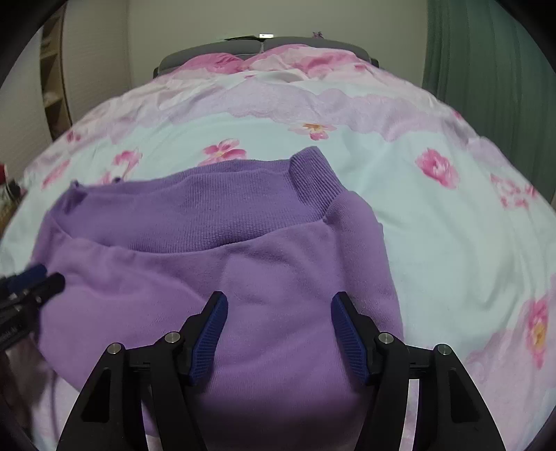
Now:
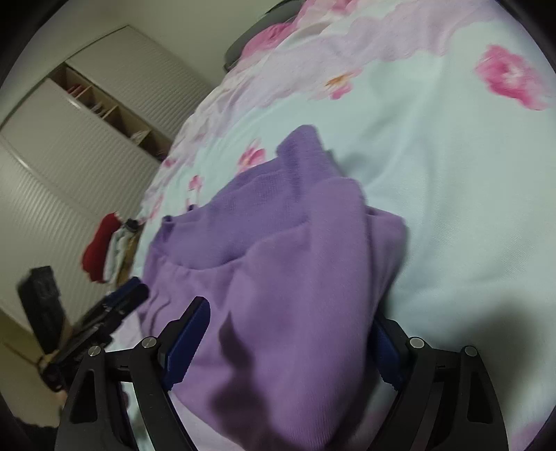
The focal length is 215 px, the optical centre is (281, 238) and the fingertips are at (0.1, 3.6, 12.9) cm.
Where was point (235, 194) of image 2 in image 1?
[231, 176]
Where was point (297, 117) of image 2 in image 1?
[277, 138]
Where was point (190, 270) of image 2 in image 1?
[136, 252]
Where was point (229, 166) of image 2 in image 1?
[186, 152]
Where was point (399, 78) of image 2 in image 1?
[358, 144]
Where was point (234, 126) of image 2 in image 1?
[196, 119]
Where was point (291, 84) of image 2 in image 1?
[267, 110]
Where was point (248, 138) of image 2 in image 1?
[218, 135]
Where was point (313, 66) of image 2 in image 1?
[290, 106]
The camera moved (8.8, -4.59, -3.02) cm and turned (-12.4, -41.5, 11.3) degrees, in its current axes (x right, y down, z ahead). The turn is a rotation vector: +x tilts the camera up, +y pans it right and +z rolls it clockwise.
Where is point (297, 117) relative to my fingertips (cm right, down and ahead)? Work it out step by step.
In image 1: (277, 138)
Lens distortion: significant, but it mostly cancels in the depth
Corrected for the turn = (277, 138) rotated by (12.4, 41.5, -11.3) degrees = (439, 15)
Disparity in x = 439 - 297 = 142 px
Pixels from centre = 439 - 281 = 158 px
Depth = (focal length * move right - pixels from centre * move ahead) / disparity = (215 * 8.8 - 158 * (-3.02)) / 142 = (1892 - (-477.16)) / 142 = 2369.16 / 142 = 16.7 cm
Right of the camera: about 1.4 cm
Down from the camera: about -10.7 cm
Offset = (right, down, depth) - fingertips = (1.4, -10.7, 16.7) - (0.1, 3.6, 12.9) = (1.3, -14.3, 3.8) cm
Between the fingers? no
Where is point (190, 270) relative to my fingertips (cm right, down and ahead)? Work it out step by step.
In image 1: (136, 252)
Lens distortion: too large to triangulate
Depth by eye: about 19.7 cm
Right of the camera: about -9.0 cm
Down from the camera: about 3.1 cm
Offset = (right, down, depth) - fingertips = (-9.0, 3.1, 19.7) - (0.1, 3.6, 12.9) = (-9.1, -0.5, 6.8) cm
Between the fingers? no
